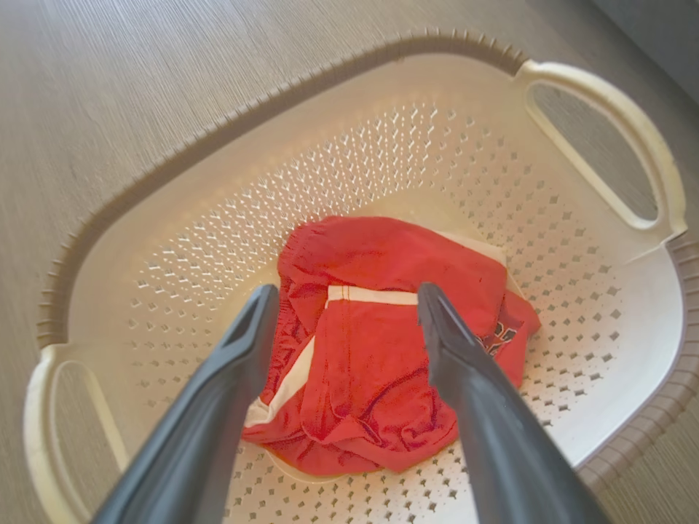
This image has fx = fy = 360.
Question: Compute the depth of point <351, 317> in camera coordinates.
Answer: 10.8 inches

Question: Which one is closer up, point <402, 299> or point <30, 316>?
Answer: Point <402, 299>

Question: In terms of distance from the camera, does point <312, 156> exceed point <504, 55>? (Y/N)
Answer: Y

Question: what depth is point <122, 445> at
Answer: 7.5 inches

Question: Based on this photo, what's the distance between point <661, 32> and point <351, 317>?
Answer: 13.3 inches

